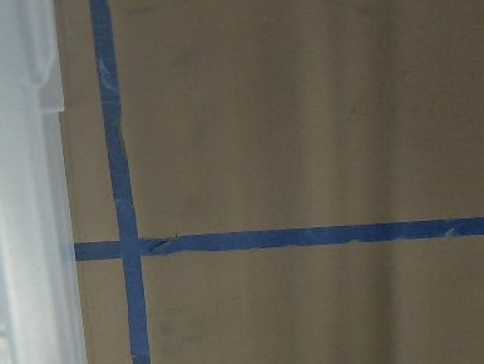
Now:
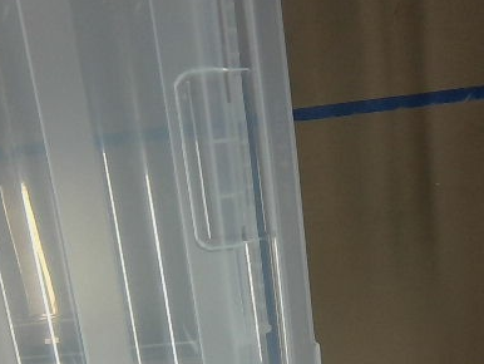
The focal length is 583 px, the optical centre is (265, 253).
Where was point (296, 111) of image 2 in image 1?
[202, 237]
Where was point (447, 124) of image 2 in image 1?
[417, 267]
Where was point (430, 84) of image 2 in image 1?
[398, 212]
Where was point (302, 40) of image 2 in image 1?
[218, 140]
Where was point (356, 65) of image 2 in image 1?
[294, 180]
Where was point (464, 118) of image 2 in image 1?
[442, 260]
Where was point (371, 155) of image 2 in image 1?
[310, 301]
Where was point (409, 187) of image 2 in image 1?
[360, 347]
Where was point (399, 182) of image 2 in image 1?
[347, 340]
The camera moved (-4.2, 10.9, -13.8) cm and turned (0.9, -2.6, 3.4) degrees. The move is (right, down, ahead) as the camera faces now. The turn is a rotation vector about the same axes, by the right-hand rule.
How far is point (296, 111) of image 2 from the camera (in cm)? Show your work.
Same point in image 1: (202, 237)
Lens distortion: small
Corrected for the turn = (202, 237) rotated by (-0.9, 2.6, -3.4) degrees = (228, 249)
Shift in y = 249 − 111 = 138 px
Pixels from centre = 249 − 253 = -4 px
Depth = (focal length × move down − pixels from centre × move ahead) ÷ shift = (583 × 10.9 − (-4) × (-13.8)) ÷ 138 = (6354.7 − 55.2) ÷ 138 = 6299.5 ÷ 138 = 45.6 cm
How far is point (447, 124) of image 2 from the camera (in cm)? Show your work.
Same point in image 1: (417, 267)
Lens distortion: small
Corrected for the turn = (417, 267) rotated by (-0.9, 2.6, -3.4) degrees = (447, 266)
Shift in y = 266 − 124 = 142 px
Pixels from centre = 266 − 253 = 13 px
Depth = (focal length × move down − pixels from centre × move ahead) ÷ shift = (583 × 10.9 − 13 × (-13.8)) ÷ 142 = (6354.7 − (-179.4)) ÷ 142 = 6534.1 ÷ 142 = 46.0 cm
